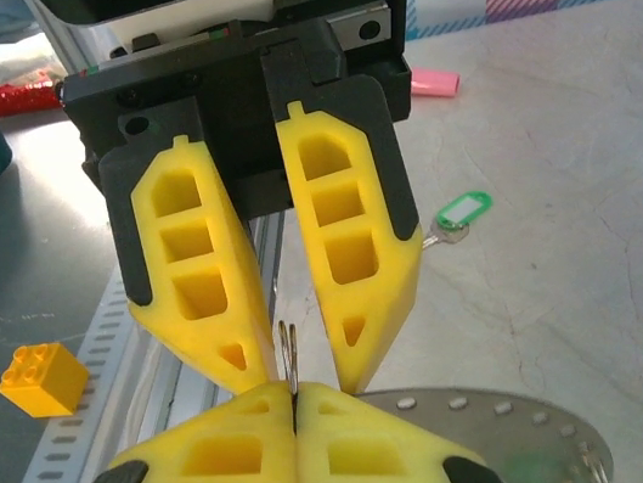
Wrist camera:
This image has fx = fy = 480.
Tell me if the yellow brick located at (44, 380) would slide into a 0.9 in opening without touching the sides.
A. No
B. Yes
A

